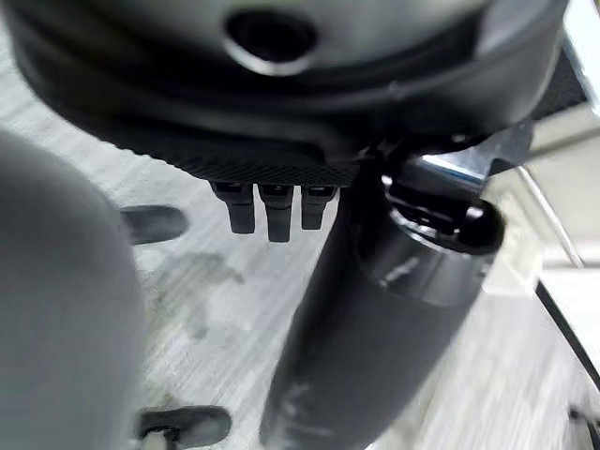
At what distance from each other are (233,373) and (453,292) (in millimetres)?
613

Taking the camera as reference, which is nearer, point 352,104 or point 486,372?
point 352,104

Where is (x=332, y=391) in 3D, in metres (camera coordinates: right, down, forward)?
(0.006, 0.044, 0.080)

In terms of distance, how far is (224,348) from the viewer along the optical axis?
1.886ft

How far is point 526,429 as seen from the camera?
105.2 centimetres

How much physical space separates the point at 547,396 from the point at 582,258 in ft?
2.07

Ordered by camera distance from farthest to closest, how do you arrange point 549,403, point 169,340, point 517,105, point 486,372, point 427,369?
1. point 549,403
2. point 486,372
3. point 169,340
4. point 427,369
5. point 517,105

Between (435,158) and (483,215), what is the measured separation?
0.056 feet

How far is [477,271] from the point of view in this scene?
6.1cm

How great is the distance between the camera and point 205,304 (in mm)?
562

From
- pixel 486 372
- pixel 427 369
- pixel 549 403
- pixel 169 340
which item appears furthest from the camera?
pixel 549 403

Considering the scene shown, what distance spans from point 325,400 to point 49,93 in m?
0.10

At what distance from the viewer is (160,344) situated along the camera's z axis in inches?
20.68

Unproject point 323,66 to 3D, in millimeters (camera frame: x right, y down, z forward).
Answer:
(2, -30, 50)

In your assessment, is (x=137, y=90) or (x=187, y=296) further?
(x=187, y=296)

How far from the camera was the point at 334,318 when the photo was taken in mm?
72

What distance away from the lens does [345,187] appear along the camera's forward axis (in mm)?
78

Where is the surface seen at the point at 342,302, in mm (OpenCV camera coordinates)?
(7, 16, 69)

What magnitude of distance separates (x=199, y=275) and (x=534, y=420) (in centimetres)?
135.3

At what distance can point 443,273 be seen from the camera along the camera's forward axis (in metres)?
0.06

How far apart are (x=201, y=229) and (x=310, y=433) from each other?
20.82 inches

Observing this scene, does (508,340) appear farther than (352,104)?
Yes

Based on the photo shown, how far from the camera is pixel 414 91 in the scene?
5.1 centimetres
